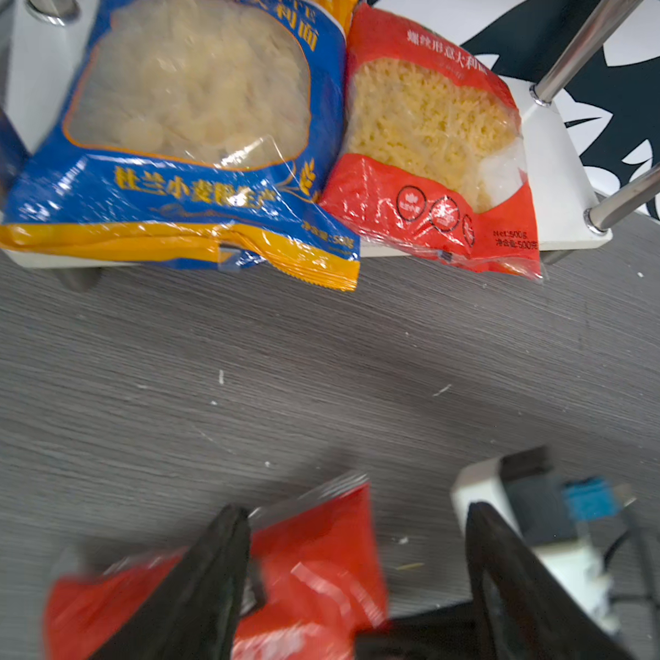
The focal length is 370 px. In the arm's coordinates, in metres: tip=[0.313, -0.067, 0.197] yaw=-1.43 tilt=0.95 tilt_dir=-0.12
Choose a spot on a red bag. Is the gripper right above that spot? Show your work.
Red bag: pixel (434, 141)
Where the gripper would land: (262, 511)
Gap right in the picture ≈ 0.086 m
Gap up in the picture ≈ 0.226 m
Picture right, in the arm's axes = (cos(yaw), sin(yaw)) = (cos(-1.43), sin(-1.43)) = (0.140, -0.990)
Picture up, in the arm's axes = (-sin(yaw), cos(yaw)) = (0.990, 0.140)
Move = gap right × picture right + gap up × picture up = 0.086 × (0.140, -0.990) + 0.226 × (0.990, 0.140) = (0.236, -0.053) m
Target = tip + move = (0.313, -0.067) + (0.236, -0.053) = (0.549, -0.120) m
Distance to move = √(0.236² + (-0.053)²) = 0.242 m
Lined up (within 0.02 m)? 0.242 ≥ 0.02, so no
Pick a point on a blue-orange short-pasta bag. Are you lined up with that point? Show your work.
Blue-orange short-pasta bag: pixel (177, 168)
Where the gripper would land: (262, 511)
Gap right in the picture ≈ -0.071 m
Gap up in the picture ≈ 0.146 m
Picture right, in the arm's axes = (cos(yaw), sin(yaw)) = (cos(-1.43), sin(-1.43)) = (0.140, -0.990)
Picture up, in the arm's axes = (-sin(yaw), cos(yaw)) = (0.990, 0.140)
Move = gap right × picture right + gap up × picture up = -0.071 × (0.140, -0.990) + 0.146 × (0.990, 0.140) = (0.135, 0.091) m
Target = tip + move = (0.313, -0.067) + (0.135, 0.091) = (0.448, 0.024) m
Distance to move = √(0.135² + 0.091²) = 0.163 m
Lined up (within 0.02 m)? 0.163 ≥ 0.02, so no
